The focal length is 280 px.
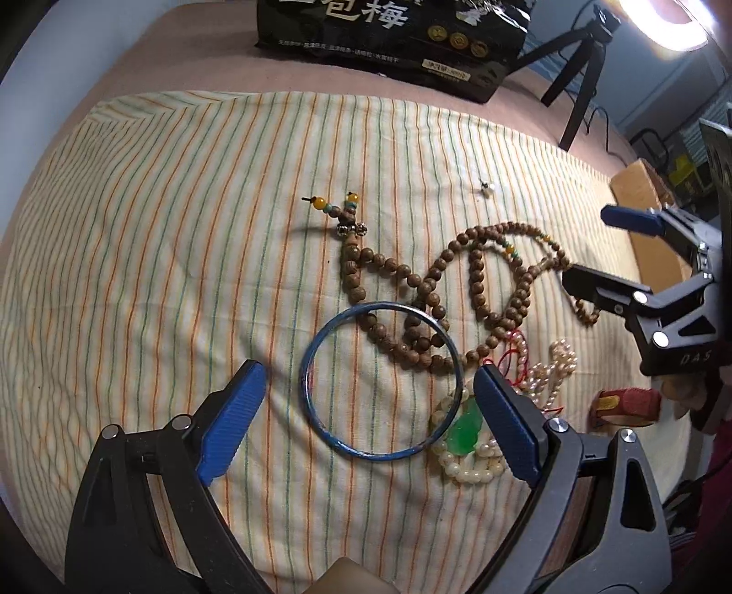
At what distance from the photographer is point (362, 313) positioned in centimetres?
12.4

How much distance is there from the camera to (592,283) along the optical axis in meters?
0.110

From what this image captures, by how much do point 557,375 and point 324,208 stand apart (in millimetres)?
165

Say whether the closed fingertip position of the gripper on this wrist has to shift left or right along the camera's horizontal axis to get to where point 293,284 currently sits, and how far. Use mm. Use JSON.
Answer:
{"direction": "left", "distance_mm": 32}

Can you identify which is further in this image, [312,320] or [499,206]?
[499,206]

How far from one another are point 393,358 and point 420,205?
8.5cm

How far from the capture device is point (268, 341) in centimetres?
11.3

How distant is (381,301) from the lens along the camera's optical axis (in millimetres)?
130

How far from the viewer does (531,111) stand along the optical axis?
25.2 cm

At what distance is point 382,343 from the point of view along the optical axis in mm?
123

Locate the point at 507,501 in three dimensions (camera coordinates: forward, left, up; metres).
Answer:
(0.111, -0.080, -0.122)

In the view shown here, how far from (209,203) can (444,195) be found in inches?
5.21

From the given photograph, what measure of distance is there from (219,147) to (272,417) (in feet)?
0.478

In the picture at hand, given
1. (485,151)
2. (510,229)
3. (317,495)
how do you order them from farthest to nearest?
(485,151)
(510,229)
(317,495)

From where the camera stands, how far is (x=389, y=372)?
12.0cm

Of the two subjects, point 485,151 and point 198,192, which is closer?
point 198,192

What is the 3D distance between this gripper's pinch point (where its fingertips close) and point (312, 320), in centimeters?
3.3

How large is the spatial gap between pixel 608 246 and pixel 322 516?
30.9cm

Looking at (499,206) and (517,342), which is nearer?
(517,342)

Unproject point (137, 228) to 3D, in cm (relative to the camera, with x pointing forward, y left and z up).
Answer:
(10.8, 12.0, 3.1)

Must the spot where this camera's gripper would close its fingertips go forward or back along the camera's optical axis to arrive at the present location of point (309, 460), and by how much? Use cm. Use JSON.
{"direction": "back", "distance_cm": 2.9}

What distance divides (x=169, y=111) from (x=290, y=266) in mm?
154

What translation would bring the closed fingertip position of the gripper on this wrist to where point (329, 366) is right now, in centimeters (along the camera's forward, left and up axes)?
(-1.5, 1.5, 0.2)

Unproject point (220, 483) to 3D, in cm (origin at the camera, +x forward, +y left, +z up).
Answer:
(8.8, 6.3, -8.5)

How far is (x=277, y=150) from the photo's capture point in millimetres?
140

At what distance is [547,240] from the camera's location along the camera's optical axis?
0.167 meters

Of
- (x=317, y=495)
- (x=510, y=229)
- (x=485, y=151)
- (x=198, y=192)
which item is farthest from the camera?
(x=485, y=151)
